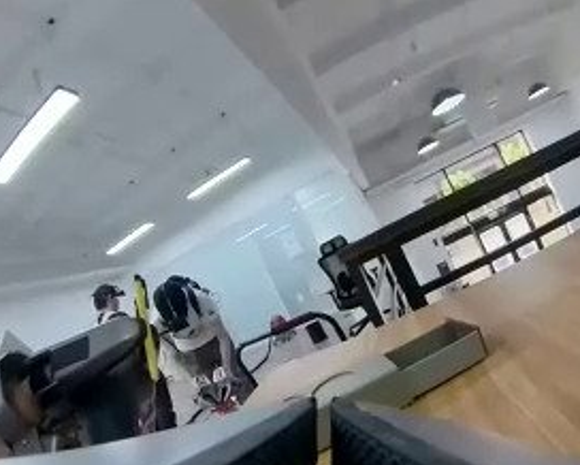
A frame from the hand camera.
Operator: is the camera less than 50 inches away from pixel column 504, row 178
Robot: yes
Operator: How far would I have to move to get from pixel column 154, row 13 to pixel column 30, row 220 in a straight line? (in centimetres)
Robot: That's roughly 408.5 centimetres.
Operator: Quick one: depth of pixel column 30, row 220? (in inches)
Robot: 185.1 inches from the camera.
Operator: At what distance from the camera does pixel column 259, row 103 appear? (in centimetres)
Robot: Somewhere near 505.1 centimetres.
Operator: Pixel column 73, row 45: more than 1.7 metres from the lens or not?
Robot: yes
